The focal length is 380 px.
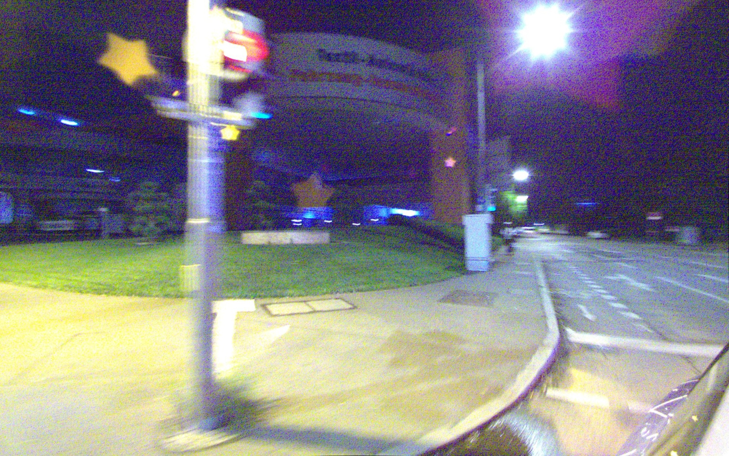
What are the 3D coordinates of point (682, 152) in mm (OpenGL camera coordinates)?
(31596, 6699, -36870)

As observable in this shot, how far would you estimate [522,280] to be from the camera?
10.4 m

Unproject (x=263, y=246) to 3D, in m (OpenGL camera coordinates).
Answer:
(-2.81, -0.65, -10.99)

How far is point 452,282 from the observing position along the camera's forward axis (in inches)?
370

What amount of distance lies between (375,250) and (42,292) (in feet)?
27.6

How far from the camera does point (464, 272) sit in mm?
11868

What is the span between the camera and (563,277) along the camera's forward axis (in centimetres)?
1193

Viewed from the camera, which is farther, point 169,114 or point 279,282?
point 279,282

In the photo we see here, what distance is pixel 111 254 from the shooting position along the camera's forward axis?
12050mm

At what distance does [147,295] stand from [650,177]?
55.9m

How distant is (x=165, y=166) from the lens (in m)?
52.4

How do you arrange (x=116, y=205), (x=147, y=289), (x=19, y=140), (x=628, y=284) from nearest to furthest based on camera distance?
(x=147, y=289)
(x=628, y=284)
(x=19, y=140)
(x=116, y=205)

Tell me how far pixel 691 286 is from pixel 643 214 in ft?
155

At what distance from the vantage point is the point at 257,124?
3.02m

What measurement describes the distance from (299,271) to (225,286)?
1.86 m

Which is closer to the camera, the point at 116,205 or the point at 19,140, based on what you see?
the point at 19,140

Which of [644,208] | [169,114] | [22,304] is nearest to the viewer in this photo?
[169,114]

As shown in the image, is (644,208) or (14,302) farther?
(644,208)

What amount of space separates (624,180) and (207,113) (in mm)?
68940

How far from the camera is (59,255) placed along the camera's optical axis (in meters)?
12.0

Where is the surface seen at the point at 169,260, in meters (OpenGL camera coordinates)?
(-4.93, -0.93, -9.75)

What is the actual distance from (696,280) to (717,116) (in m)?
35.8

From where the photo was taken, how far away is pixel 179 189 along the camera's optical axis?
53.2m
